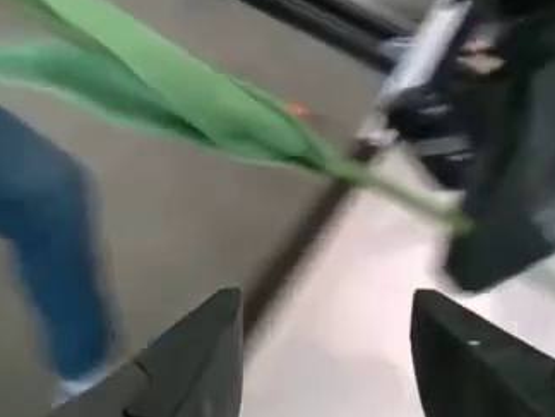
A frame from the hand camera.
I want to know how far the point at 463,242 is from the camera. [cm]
about 16.6 centimeters
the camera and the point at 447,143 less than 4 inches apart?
no
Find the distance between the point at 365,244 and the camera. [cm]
about 36.8 centimeters
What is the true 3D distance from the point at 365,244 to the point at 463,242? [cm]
about 20.3 centimeters
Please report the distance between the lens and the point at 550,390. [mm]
about 66 millimeters
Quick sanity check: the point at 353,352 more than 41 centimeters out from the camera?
no
